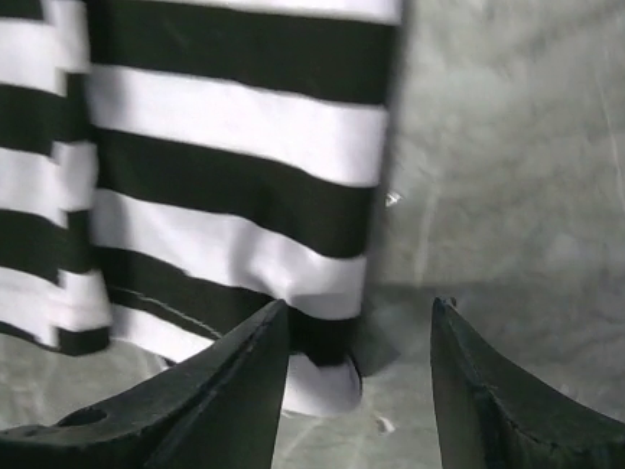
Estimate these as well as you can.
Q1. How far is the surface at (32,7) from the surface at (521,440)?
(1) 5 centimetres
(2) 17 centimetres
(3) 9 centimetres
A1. 2

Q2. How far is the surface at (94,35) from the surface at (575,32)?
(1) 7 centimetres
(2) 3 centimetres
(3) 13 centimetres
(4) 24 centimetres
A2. 3

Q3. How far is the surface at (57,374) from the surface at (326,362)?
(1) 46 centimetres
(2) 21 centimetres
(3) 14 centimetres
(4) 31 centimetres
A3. 3

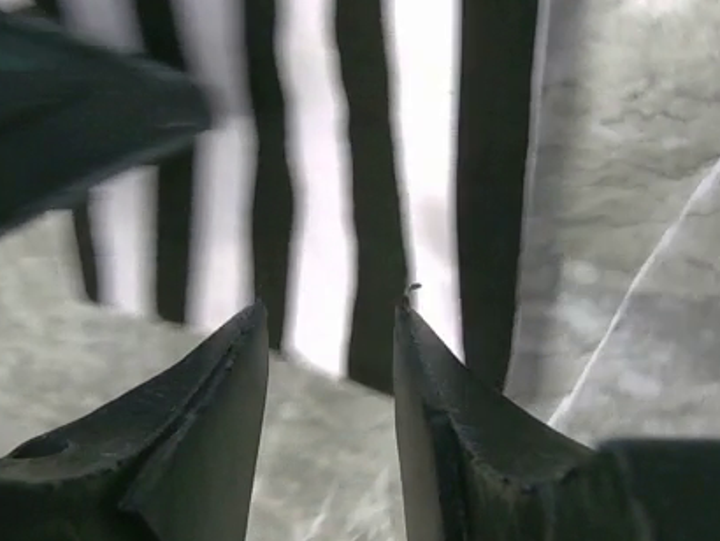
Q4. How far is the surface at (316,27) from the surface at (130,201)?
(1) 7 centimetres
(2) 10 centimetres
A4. 2

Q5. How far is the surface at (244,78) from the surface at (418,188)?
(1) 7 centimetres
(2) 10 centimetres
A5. 1

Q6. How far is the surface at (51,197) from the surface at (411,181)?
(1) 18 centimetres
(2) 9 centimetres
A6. 2

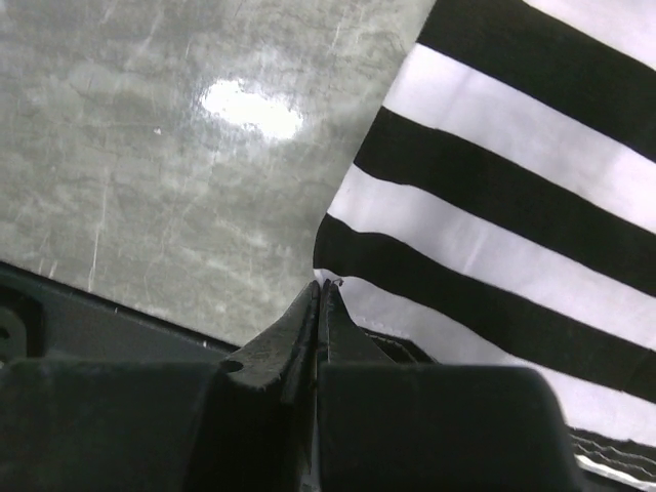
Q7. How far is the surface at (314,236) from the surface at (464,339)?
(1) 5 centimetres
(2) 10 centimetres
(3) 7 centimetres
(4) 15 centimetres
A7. 3

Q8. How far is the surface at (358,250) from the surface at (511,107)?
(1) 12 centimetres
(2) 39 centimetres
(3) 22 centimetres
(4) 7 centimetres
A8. 4

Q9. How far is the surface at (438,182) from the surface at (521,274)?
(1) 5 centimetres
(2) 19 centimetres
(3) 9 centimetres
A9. 1

